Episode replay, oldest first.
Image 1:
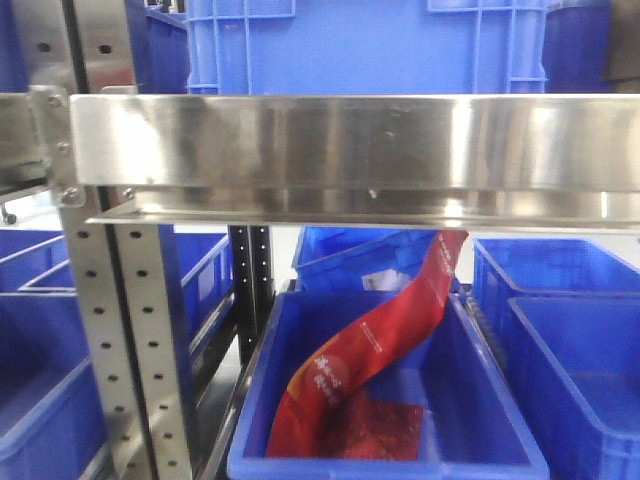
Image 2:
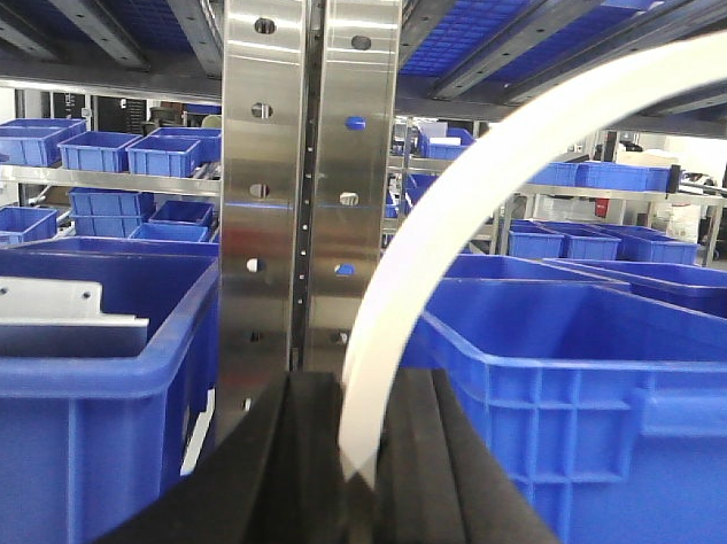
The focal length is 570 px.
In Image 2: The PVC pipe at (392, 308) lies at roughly 4 inches from the camera.
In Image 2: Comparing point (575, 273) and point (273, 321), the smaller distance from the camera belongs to point (273, 321).
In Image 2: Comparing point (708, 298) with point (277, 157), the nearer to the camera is point (277, 157).
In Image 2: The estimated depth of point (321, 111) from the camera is 13 inches.
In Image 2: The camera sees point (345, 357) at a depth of 16 inches.
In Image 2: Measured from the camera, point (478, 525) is 3 inches away.
